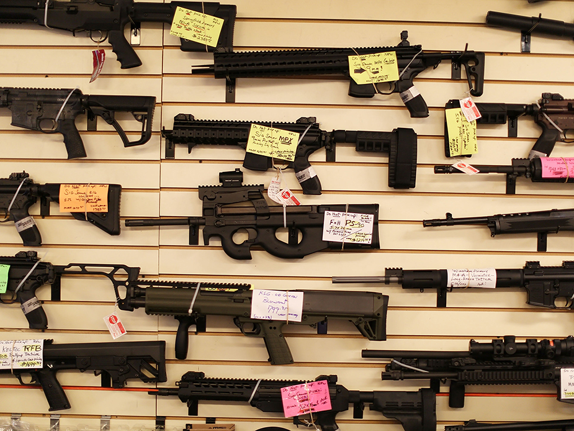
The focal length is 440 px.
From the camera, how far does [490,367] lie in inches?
109

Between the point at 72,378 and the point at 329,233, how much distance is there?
2.00 meters

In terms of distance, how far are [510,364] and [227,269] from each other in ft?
6.28

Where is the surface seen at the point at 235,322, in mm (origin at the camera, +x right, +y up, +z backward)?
(-327, -681, -2837)

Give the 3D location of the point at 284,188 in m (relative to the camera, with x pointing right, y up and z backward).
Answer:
(-0.02, 0.18, -2.95)

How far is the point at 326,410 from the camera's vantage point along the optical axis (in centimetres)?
284

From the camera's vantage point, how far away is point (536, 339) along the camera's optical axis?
2935 mm

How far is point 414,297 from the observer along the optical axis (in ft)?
9.68

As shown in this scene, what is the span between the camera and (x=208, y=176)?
118 inches

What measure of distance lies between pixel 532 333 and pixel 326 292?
1442 mm

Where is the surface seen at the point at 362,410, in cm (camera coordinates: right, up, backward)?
(50, -130, -295)

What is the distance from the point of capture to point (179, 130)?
287 centimetres

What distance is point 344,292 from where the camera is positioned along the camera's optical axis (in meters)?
2.79

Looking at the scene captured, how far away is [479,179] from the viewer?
2976 mm

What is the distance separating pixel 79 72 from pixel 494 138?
113 inches

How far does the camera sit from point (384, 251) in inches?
116

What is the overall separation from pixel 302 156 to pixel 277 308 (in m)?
0.99

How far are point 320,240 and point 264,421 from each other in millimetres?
1281
